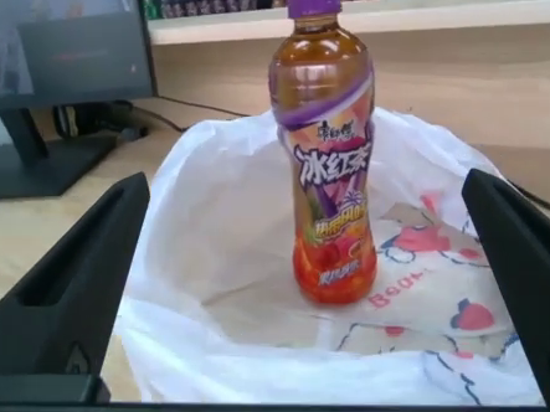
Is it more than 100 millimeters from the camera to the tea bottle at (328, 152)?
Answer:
yes
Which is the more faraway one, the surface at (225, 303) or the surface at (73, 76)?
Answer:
the surface at (73, 76)
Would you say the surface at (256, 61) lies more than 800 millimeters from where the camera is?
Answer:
no
